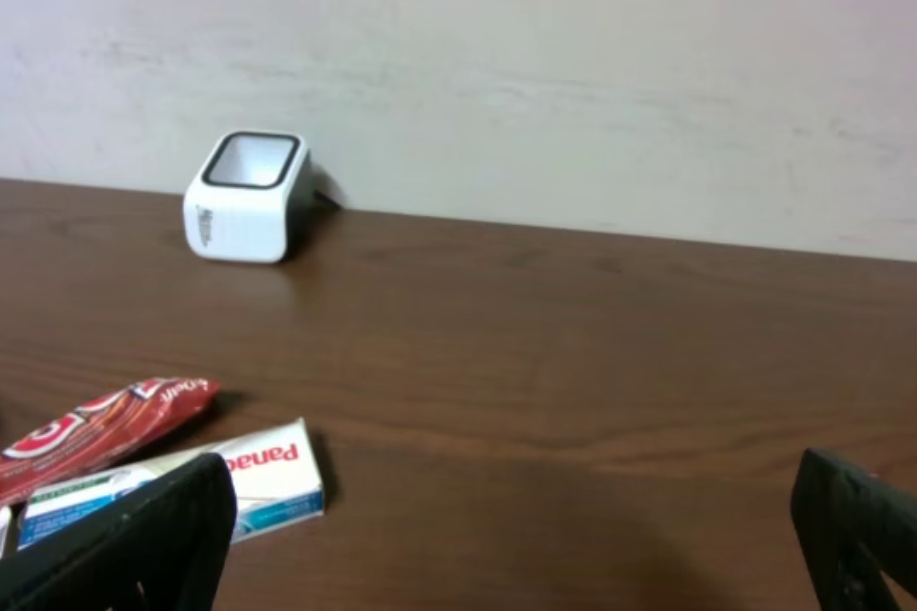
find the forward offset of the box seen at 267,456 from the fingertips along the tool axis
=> ~0.140 m.
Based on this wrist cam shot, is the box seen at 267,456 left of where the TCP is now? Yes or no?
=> Yes.
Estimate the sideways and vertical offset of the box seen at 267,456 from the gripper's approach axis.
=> Left: 0.118 m, down: 0.109 m.
